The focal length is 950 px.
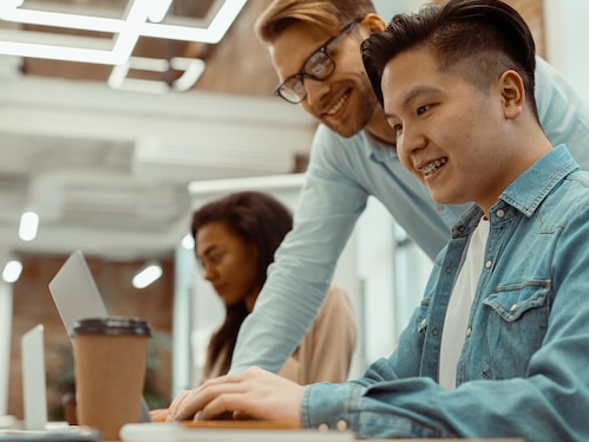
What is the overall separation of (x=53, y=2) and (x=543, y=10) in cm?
710

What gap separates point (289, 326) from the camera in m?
2.20

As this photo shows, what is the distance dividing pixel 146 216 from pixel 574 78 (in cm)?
693

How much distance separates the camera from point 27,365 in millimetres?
1429

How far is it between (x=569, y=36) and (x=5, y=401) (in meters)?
8.76

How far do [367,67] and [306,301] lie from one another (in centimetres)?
78

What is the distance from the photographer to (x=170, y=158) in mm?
6848

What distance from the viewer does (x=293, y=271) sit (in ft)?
7.62

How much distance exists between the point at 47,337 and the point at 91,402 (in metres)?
11.7

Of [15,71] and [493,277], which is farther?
[15,71]

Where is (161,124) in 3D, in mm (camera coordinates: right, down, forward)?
(-968, -698, 6881)

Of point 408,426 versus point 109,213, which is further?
point 109,213

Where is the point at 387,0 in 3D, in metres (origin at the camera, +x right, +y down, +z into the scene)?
(0.56, -1.33, 5.74)

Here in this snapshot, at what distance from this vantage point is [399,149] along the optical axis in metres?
1.45

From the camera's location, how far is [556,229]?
122 cm

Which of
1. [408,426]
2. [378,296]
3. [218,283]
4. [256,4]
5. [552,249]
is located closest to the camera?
[408,426]

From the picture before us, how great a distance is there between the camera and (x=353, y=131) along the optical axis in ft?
7.10

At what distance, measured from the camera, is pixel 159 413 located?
1.48 metres

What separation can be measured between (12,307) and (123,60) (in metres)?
9.75

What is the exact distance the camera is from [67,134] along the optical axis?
668 cm

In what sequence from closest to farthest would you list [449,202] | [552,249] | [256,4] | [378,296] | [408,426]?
1. [408,426]
2. [552,249]
3. [449,202]
4. [378,296]
5. [256,4]

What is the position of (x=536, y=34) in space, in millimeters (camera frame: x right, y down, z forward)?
(1122, -862, 4397)

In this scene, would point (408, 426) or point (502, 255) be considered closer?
point (408, 426)
